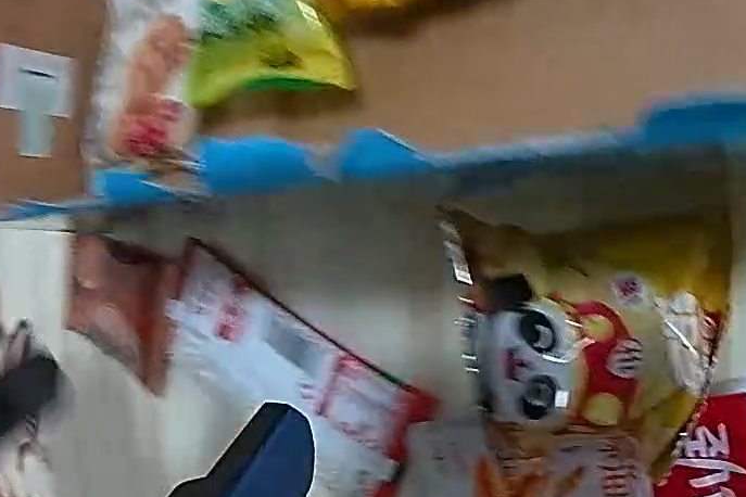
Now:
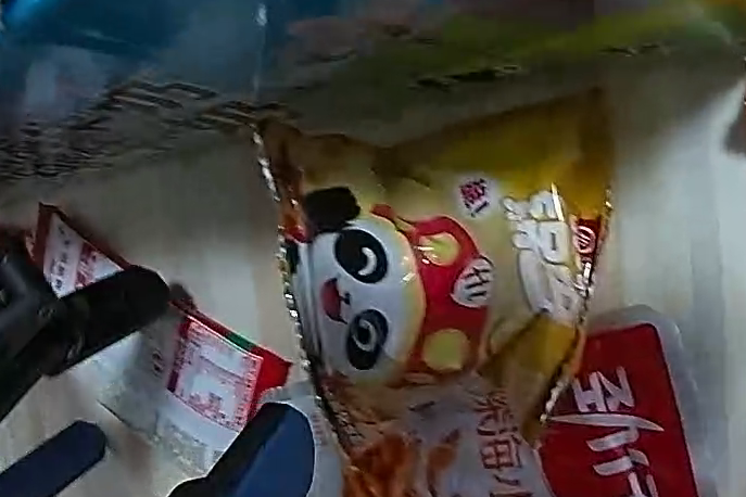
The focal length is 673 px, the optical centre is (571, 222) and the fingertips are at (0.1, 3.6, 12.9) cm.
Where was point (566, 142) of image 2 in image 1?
[700, 252]
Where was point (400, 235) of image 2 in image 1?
[566, 316]
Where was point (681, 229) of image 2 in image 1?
out of view
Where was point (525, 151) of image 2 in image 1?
[669, 257]
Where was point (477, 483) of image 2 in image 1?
out of view
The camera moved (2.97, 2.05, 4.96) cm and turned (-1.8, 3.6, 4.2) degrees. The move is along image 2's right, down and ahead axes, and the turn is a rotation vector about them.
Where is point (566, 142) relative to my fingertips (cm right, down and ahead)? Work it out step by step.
Same point in image 1: (700, 252)
Lens distortion: small
With the camera's turn undone = (700, 252) rotated by (1.8, -3.6, -4.2) degrees = (658, 223)
Parallax in x = 658 - 566 = 92 px
Pixels from centre = 658 - 571 = 87 px
Depth = (focal length * move right - pixels from centre * move ahead) / parallax = (673 * 2.97 - 87 * 4.96) / 92 = (1998.81 - 431.52) / 92 = 1567.29 / 92 = 17.0 cm
Right of the camera = (x - centre x) * depth / focal length = (566 - 571) * 17.0 / 673 = -0.1 cm
Down from the camera = (y - centre y) * depth / focal length = (142 - 222) * 17.0 / 673 = -2.0 cm
From the fingertips = (right, down, depth) - fingertips = (-0.1, -2.0, 17.0) - (0.1, 3.6, 12.9) = (-0.2, -5.6, 4.1) cm
Between the fingers? no
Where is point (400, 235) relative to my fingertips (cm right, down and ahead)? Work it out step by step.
Same point in image 1: (566, 316)
Lens distortion: small
With the camera's turn undone = (566, 316) rotated by (1.8, -3.6, -4.2) degrees = (530, 296)
Parallax in x = 530 - 400 = 130 px
Pixels from centre = 530 - 571 = -41 px
Depth = (focal length * move right - pixels from centre * move ahead) / parallax = (673 * 2.97 - (-41) * 4.96) / 130 = (1998.81 - (-203.36)) / 130 = 2202.17 / 130 = 16.9 cm
Right of the camera = (x - centre x) * depth / focal length = (400 - 571) * 16.9 / 673 = -4.3 cm
Down from the camera = (y - centre y) * depth / focal length = (235 - 222) * 16.9 / 673 = 0.3 cm
From the fingertips = (right, down, depth) - fingertips = (-4.3, 0.3, 16.9) - (0.1, 3.6, 12.9) = (-4.4, -3.3, 4.0) cm
Between the fingers? no
